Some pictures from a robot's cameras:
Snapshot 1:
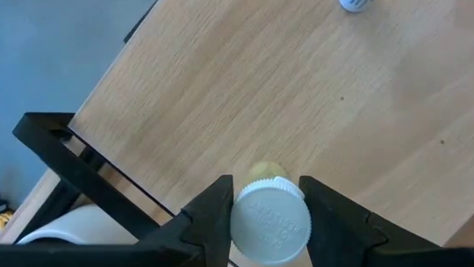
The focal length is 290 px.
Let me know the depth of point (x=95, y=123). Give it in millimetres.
155
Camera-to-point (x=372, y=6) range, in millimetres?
137
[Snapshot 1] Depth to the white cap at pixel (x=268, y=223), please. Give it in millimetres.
87
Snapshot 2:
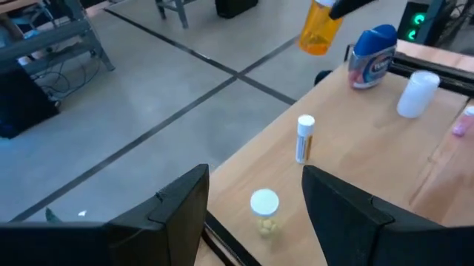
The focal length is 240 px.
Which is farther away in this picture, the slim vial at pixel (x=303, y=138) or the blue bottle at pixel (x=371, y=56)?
blue bottle
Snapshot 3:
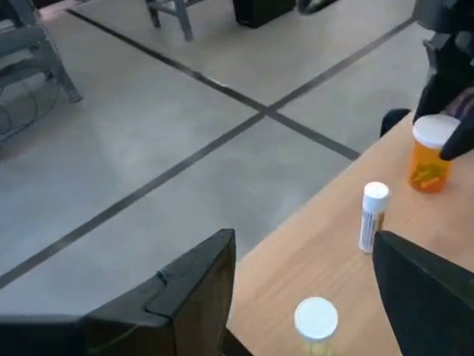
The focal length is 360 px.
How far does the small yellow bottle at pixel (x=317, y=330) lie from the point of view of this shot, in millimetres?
203
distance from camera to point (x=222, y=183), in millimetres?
1824
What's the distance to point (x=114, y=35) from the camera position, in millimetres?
3618
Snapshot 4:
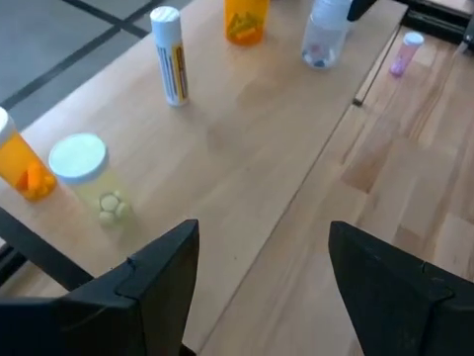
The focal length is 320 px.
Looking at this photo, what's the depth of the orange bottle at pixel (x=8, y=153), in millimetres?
172
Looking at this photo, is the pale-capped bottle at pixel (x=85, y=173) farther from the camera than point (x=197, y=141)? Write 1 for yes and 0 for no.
0
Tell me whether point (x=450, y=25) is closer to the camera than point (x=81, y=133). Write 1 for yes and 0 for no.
0
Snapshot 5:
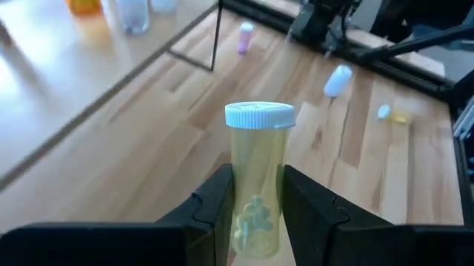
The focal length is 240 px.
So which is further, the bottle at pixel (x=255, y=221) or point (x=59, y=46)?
point (x=59, y=46)
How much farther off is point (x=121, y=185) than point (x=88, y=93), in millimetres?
101
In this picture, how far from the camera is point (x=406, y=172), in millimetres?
434
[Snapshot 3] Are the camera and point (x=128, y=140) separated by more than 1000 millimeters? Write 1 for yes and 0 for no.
1
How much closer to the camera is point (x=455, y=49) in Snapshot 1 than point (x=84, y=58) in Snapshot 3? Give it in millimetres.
3183
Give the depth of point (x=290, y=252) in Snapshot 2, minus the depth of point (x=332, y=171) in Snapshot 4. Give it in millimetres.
-160
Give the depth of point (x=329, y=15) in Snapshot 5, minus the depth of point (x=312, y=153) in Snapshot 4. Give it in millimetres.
320
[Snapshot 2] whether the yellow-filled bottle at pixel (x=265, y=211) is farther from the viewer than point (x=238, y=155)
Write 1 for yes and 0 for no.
0
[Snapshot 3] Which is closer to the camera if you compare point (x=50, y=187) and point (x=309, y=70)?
point (x=50, y=187)
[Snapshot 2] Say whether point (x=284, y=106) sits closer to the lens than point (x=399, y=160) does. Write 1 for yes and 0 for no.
0
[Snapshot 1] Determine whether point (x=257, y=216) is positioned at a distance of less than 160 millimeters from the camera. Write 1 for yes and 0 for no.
1
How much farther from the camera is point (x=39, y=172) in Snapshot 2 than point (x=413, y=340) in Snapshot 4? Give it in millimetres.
1660
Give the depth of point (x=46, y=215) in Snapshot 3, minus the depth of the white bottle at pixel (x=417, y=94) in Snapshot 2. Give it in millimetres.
1594
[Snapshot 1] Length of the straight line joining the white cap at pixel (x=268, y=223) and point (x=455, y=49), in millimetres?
127
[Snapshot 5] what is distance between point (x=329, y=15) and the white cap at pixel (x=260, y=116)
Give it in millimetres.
578
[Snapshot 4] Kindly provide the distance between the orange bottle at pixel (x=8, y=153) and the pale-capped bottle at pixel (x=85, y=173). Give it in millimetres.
58
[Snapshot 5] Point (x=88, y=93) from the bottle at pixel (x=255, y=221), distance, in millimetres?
220
